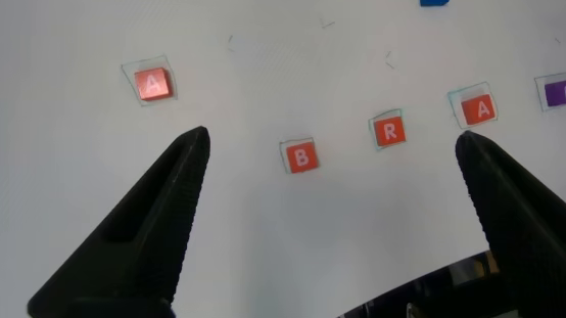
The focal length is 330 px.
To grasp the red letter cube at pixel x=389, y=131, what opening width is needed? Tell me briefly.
About 3.1 cm, judging by the image.
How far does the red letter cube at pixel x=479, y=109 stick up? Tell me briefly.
It stands 1.6 cm high.
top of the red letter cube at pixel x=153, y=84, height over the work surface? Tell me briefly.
Its top is 1.5 cm up.
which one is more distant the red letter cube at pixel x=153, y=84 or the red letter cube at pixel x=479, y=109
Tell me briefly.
It's the red letter cube at pixel x=479, y=109.
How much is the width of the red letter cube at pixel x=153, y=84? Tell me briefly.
Probably around 3.1 cm.
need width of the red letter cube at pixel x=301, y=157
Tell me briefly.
3.1 cm, roughly.
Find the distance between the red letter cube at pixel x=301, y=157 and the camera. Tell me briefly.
Close to 36.8 cm.
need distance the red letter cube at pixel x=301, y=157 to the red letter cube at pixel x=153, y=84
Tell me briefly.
I'd say 17.5 cm.
